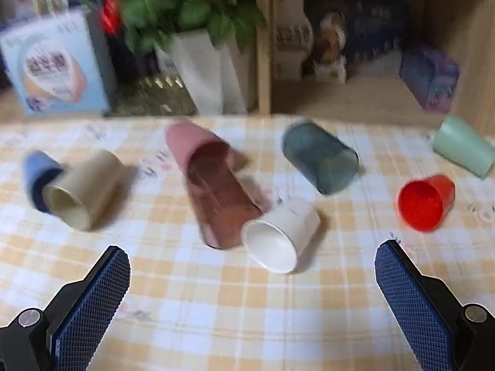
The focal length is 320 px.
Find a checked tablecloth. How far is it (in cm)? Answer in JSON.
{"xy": [234, 344], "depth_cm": 26.9}
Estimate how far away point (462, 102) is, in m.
0.559
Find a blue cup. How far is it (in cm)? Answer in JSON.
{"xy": [37, 177], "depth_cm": 36.5}
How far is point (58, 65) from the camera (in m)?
0.607
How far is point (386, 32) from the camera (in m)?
0.697
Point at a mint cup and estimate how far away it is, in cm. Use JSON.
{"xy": [463, 146], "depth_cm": 42.2}
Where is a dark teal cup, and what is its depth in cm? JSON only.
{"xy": [320, 156], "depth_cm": 39.0}
